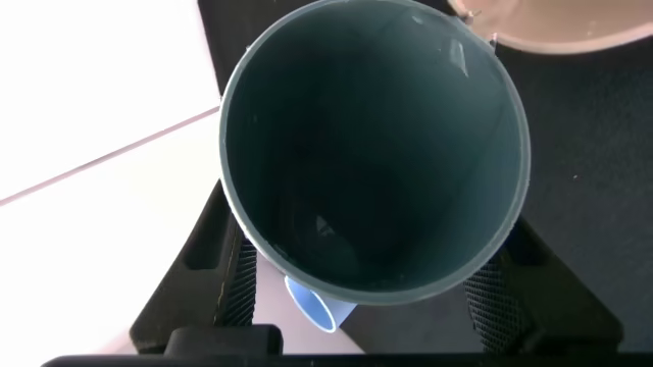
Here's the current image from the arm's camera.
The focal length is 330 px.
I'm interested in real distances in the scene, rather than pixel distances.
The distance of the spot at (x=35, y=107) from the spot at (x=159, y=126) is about 14 centimetres.
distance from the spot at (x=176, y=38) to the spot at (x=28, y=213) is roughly 30 centimetres
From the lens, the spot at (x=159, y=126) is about 47 centimetres away.
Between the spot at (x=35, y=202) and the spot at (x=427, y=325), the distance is 52 centimetres.
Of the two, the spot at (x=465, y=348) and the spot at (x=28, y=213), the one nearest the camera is the spot at (x=465, y=348).
